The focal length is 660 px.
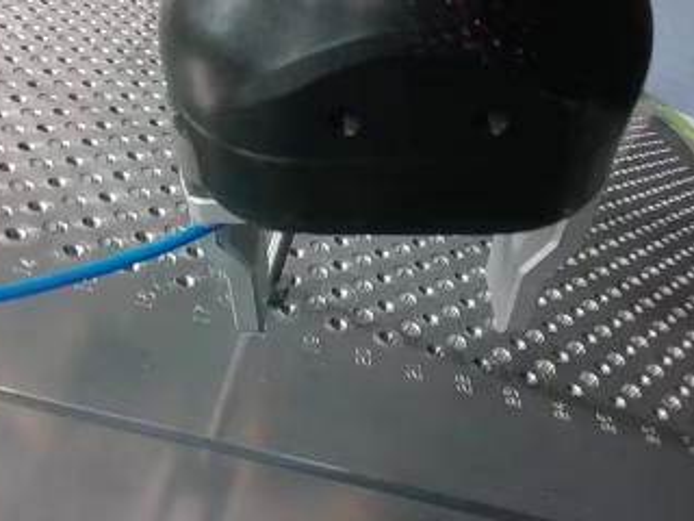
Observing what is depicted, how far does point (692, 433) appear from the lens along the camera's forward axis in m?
0.27

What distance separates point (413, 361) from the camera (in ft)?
0.81

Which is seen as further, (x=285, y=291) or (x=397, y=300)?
(x=397, y=300)

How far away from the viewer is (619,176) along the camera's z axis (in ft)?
1.69

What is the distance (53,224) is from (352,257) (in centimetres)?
12.3

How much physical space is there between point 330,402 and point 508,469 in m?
0.06

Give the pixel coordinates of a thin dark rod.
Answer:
[278,261]

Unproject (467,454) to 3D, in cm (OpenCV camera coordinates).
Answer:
(4.0, 6.4, 21.8)

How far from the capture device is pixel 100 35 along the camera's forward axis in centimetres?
40.3

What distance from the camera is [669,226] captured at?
461 mm

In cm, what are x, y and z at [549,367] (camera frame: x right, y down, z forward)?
(8.4, 4.5, 27.6)

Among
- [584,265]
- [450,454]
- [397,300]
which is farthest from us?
[584,265]

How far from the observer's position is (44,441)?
0.17m

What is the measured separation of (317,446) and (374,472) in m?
0.02

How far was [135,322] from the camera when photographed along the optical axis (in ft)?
0.71

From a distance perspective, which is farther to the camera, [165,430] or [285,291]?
[285,291]

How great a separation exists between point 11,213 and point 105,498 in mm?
125

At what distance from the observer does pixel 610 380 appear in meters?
0.28
